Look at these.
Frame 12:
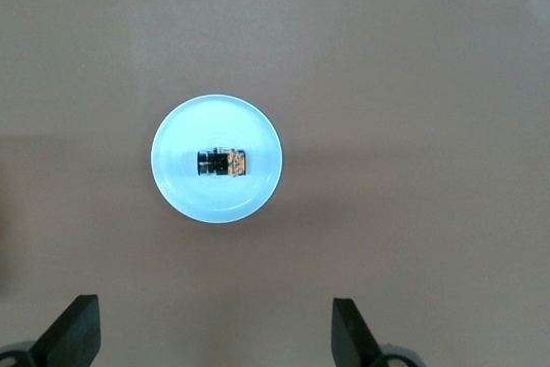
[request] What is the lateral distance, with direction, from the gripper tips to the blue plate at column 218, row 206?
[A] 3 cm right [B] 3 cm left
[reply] [B]
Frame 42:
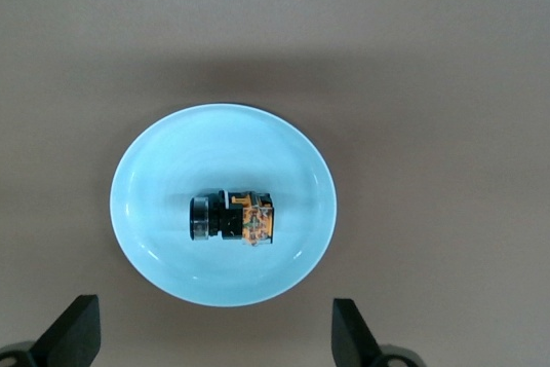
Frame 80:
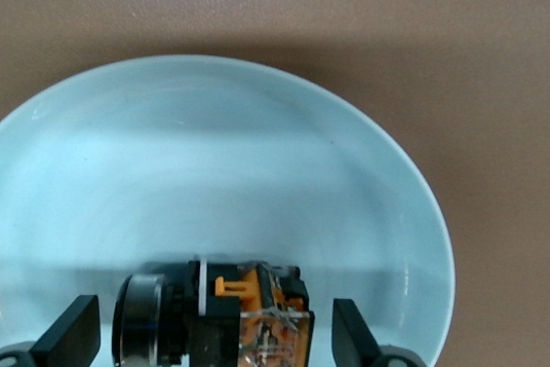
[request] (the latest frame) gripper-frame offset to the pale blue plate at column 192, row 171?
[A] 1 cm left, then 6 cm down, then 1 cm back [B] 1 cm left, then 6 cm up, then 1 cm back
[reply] [B]
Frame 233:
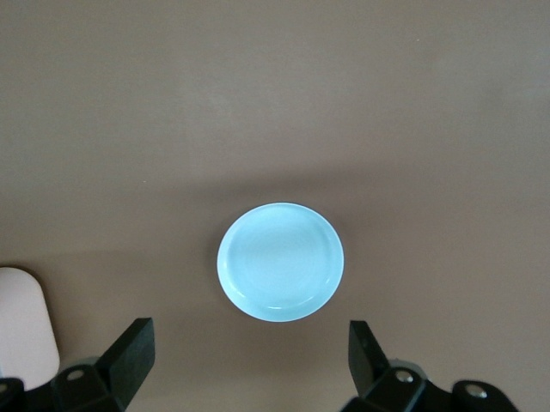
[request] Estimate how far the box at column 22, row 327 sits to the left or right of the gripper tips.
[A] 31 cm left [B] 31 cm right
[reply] [A]
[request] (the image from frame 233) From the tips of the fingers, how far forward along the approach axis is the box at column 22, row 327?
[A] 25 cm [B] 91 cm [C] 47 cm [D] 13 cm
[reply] [A]
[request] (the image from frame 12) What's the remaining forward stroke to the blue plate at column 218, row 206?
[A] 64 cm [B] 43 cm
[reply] [B]
